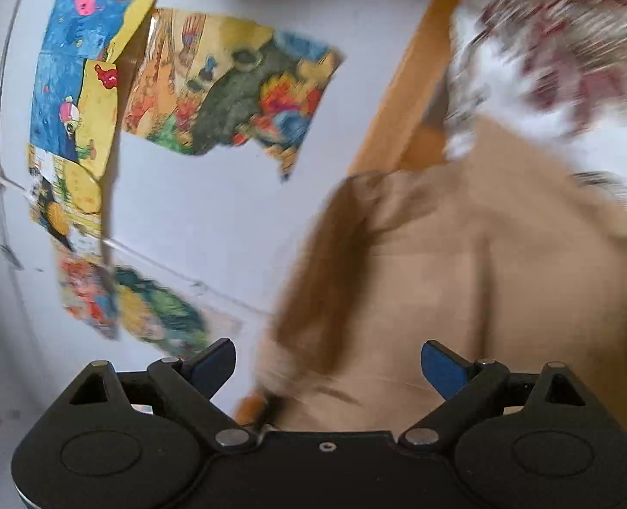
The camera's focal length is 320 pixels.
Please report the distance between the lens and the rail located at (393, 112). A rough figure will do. 15 inches
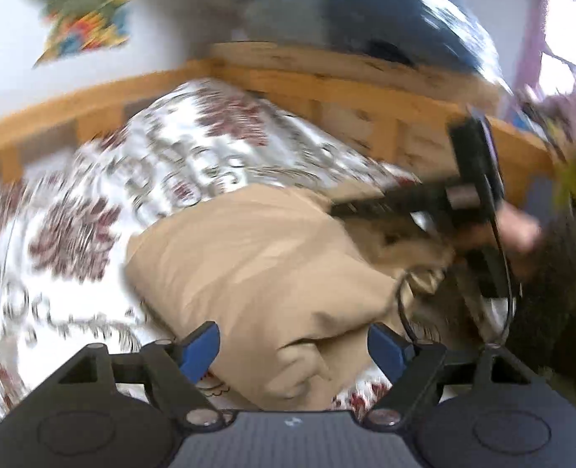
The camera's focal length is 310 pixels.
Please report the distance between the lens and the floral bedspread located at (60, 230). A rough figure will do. 15 inches
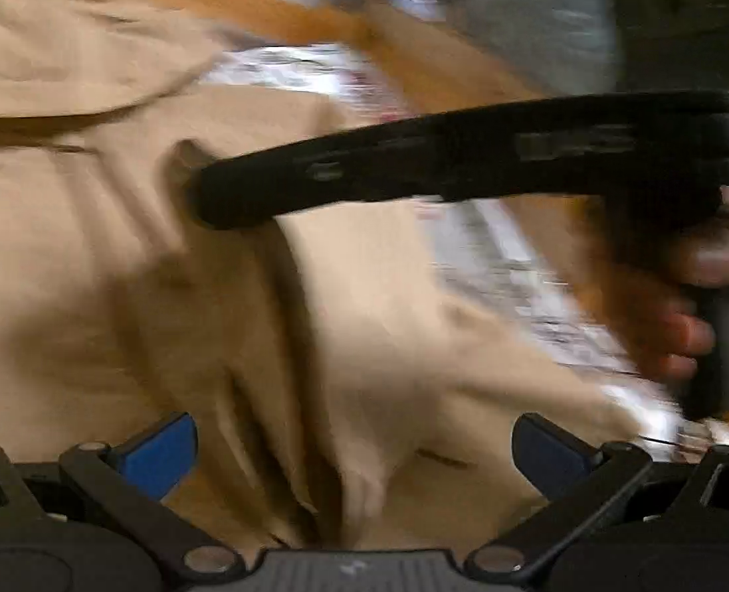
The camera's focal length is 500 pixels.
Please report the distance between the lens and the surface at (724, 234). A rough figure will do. 4 inches
